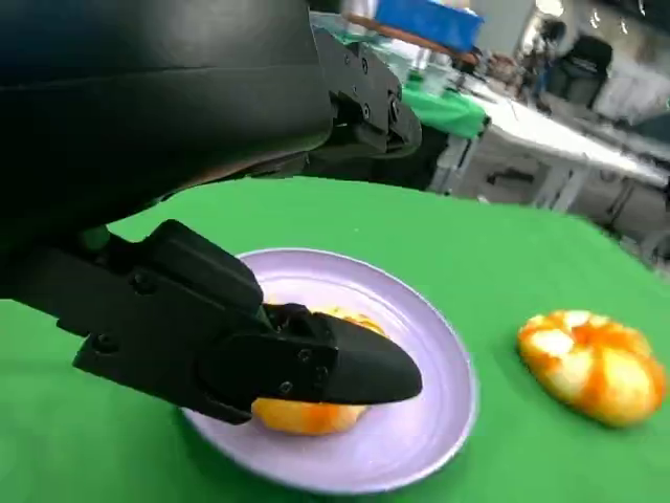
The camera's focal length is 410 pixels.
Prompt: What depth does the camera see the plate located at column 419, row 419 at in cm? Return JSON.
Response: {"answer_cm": 25.1}

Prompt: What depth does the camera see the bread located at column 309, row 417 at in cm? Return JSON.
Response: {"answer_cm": 21.2}

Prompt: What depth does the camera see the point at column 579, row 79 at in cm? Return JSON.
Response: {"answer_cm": 266.8}

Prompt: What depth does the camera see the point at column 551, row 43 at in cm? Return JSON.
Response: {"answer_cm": 430.7}

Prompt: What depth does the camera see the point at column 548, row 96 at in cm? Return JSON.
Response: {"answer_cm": 285.2}

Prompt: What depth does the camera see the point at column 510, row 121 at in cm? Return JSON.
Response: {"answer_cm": 113.5}

